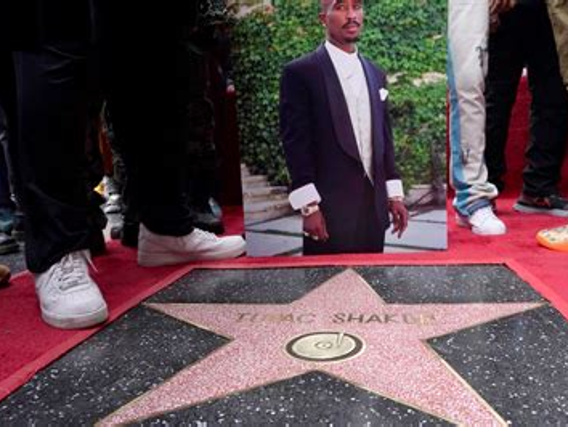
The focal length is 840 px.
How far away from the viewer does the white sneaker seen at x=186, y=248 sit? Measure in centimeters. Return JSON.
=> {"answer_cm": 213}
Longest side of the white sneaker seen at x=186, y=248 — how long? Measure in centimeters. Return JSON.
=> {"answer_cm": 27}
